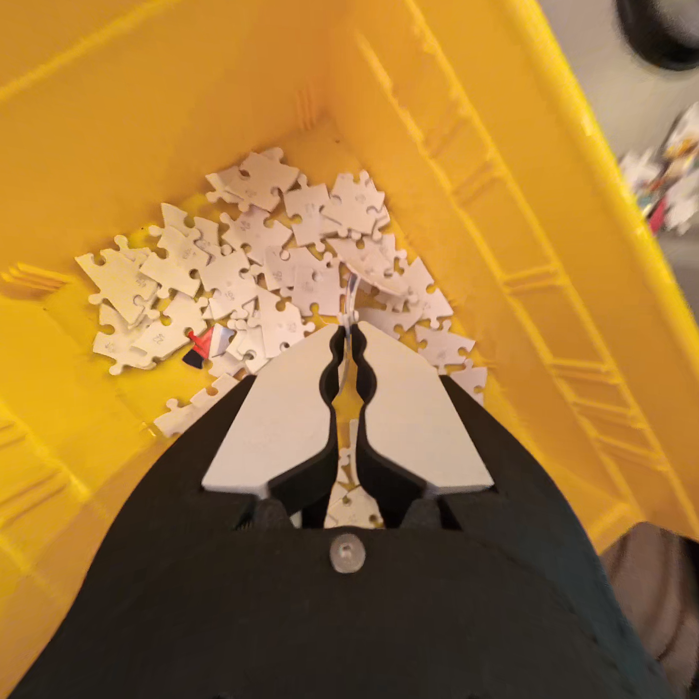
(1) Between the yellow bin at (446,159) and the spot at (498,173), how far is it? [inches] A rough figure will do. Digits only.
Solution: 1
(2) If I'm looking through this camera, how far away is the yellow bin at (446,159)? [inches] A rough figure will do. Digits only.
Solution: 5
(3) Now determine: the spot at (107,297) or the spot at (498,173), which is farther from the camera?
Solution: spot at (107,297)
(4) Give me the depth of the spot at (19,3). [inches] A rough figure will do. Digits only.
Solution: 3
(5) Which one is farther, camera-wise: the spot at (685,86) or the spot at (635,510)?
Solution: spot at (685,86)
(6) What distance separates the spot at (630,600) from the camera? [inches] A rough figure will do. Digits only.
Solution: 10
